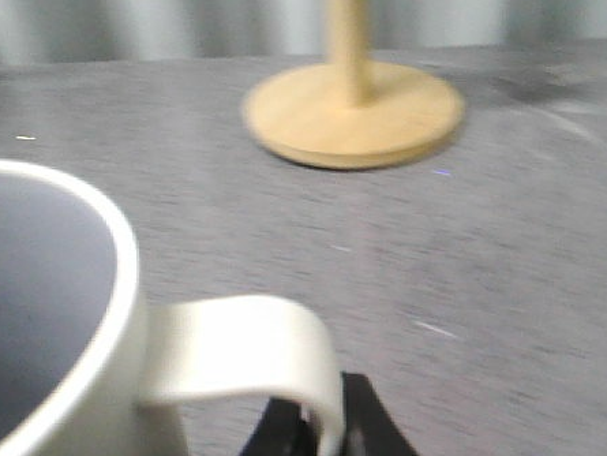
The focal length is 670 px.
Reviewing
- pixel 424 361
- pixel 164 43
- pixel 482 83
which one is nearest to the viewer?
pixel 424 361

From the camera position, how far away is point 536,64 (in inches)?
18.69

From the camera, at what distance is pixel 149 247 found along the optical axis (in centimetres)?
31.9

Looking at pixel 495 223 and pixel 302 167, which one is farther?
pixel 302 167

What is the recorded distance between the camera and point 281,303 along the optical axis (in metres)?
0.10

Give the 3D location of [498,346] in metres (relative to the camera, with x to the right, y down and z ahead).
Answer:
(0.072, 0.043, 0.246)

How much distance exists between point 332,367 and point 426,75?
0.38 m

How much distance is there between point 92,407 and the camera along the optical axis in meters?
0.07

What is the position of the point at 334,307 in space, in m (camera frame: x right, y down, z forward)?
(0.013, 0.032, 0.271)

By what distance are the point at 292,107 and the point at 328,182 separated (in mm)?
76

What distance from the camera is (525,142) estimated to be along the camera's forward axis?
379 millimetres

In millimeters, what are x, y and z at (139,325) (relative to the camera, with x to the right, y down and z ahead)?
(-21, 12, 85)

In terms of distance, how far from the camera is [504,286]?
0.27 meters

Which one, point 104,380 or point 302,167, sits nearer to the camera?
point 104,380

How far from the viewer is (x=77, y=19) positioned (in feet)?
1.83

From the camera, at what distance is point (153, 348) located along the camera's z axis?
9.0 cm

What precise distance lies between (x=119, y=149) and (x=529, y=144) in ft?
0.79

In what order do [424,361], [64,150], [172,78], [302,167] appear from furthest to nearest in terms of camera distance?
[172,78], [64,150], [302,167], [424,361]

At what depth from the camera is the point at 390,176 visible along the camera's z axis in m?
0.36

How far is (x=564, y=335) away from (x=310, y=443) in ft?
0.59

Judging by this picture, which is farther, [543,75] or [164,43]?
[164,43]

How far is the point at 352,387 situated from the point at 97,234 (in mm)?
46

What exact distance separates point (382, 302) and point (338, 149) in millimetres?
118
